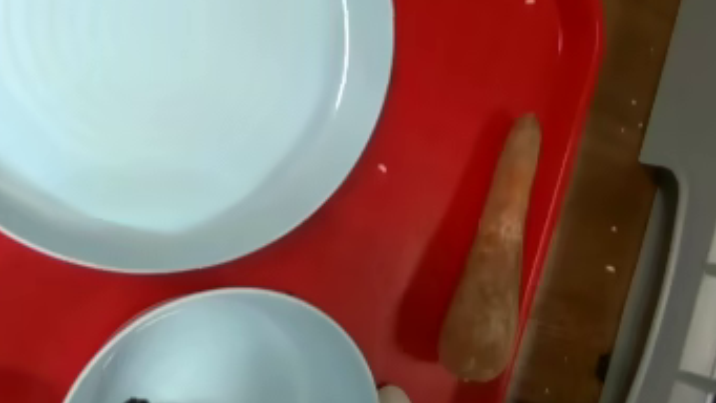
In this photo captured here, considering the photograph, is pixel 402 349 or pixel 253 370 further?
pixel 402 349

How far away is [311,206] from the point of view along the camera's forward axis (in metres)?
0.27

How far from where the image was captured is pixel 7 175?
23.3cm

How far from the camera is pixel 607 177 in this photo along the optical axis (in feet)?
1.21

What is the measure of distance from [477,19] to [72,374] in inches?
9.16

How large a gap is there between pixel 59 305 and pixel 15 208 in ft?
0.14

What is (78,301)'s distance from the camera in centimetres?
25.4

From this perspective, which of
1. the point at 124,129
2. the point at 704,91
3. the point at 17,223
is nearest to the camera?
the point at 17,223

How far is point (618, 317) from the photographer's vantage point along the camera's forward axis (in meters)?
0.38

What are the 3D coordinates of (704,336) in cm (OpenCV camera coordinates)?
(16.2, 6.3, 32.4)

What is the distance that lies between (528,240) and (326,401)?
0.409 feet

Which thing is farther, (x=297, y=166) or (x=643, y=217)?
(x=643, y=217)

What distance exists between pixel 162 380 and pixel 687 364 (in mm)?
240

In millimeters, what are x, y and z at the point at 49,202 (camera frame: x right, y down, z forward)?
(-111, 0, 241)

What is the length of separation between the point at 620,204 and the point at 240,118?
21.7 centimetres

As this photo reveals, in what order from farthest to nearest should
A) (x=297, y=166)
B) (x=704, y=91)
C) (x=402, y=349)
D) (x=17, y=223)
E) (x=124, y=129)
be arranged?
(x=704, y=91), (x=402, y=349), (x=297, y=166), (x=124, y=129), (x=17, y=223)

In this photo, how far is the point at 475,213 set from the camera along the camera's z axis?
1.079ft

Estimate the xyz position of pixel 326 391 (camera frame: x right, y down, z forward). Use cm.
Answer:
(-1.3, 7.7, 27.9)

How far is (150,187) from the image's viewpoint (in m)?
0.26

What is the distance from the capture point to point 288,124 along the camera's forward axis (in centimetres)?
28.0

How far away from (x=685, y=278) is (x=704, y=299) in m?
0.01

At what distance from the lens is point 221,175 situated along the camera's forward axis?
0.27m

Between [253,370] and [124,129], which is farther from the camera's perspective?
[253,370]
